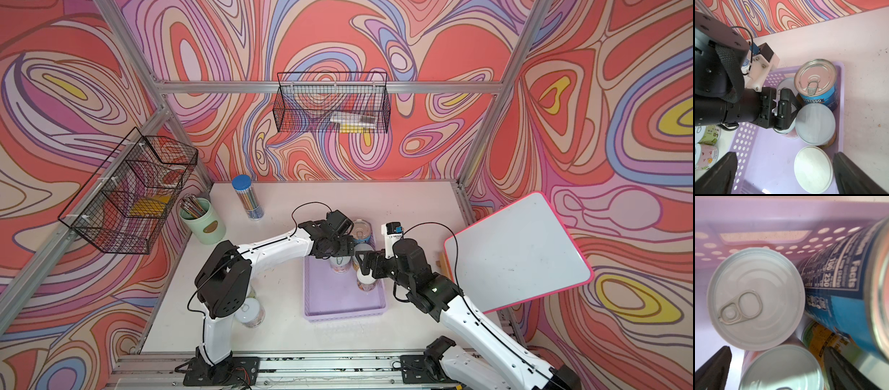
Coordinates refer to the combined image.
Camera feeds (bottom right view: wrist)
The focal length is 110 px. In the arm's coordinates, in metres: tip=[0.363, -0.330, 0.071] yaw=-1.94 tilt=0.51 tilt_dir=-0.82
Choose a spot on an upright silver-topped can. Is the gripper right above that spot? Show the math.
Upright silver-topped can: at (780, 368)
Where the gripper would land: (776, 352)
Error right in the image ≈ 0.002 m
Error up in the image ≈ -0.011 m
Image right, in the arm's axes = (cos(yaw), sin(yaw)) = (cos(-1.94), sin(-1.94)) = (-0.361, -0.933)
Image up, in the arm's axes = (-sin(yaw), cos(yaw)) = (0.933, -0.361)
Move = error right * image right + error up * image up = 0.002 * (-0.361, -0.933) + (-0.011) * (0.933, -0.361) = (-0.011, 0.002) m
New position = tip + move = (0.363, -0.330) + (-0.011, 0.002) = (0.352, -0.328) m
Distance to move = sqrt((-0.011)^2 + 0.002^2) = 0.011 m
Lined up (within 0.02 m)? 0.011 < 0.02, so yes
